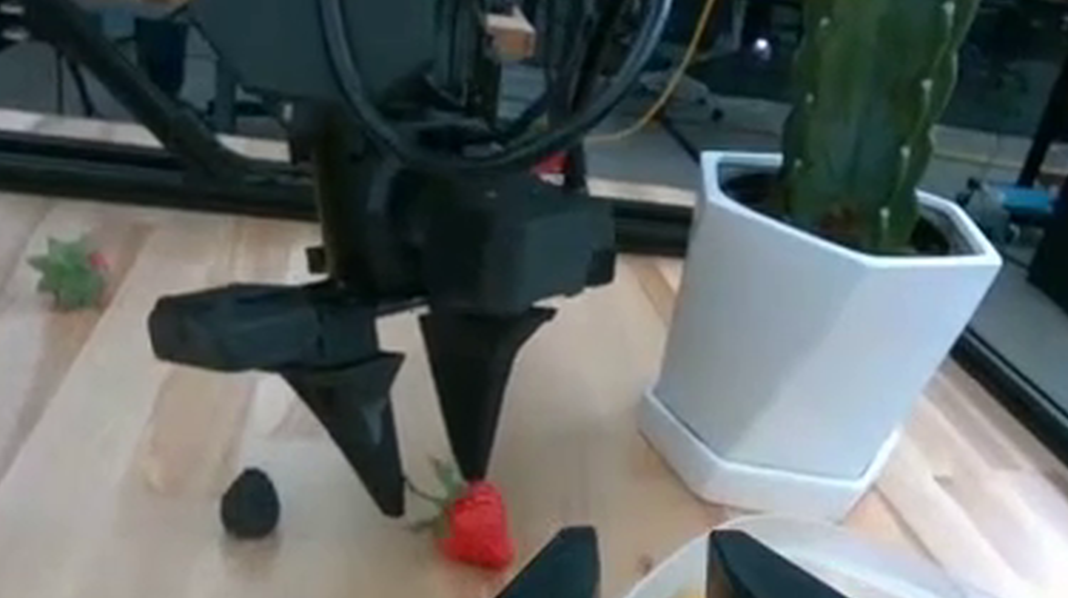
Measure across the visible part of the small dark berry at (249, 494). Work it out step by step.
Actual size ≈ 2.8 cm
Edges: (249, 468), (249, 539)
Size in pixels = 539 − 468 = 71 px
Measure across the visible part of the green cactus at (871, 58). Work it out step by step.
Actual size ≈ 6.3 cm
Edges: (801, 39), (955, 82)
Size in pixels = √((955 − 801)² + (82 − 39)²) = 160 px
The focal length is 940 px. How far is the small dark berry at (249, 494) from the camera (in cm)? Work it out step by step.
Distance from the camera = focal length × actual size ÷ size in pixels = 940 × 2.8 ÷ 71 = 37.1 cm
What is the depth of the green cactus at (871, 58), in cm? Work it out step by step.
Distance from the camera = focal length × actual size ÷ size in pixels = 940 × 6.3 ÷ 160 = 37.0 cm
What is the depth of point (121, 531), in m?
0.356
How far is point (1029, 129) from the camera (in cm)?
438.2
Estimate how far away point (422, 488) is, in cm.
41.3
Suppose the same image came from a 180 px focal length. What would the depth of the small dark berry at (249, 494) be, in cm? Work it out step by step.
Distance from the camera = focal length × actual size ÷ size in pixels = 180 × 2.8 ÷ 71 = 7.1 cm
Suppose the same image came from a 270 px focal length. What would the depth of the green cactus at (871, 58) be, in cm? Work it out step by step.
Distance from the camera = focal length × actual size ÷ size in pixels = 270 × 6.3 ÷ 160 = 10.6 cm
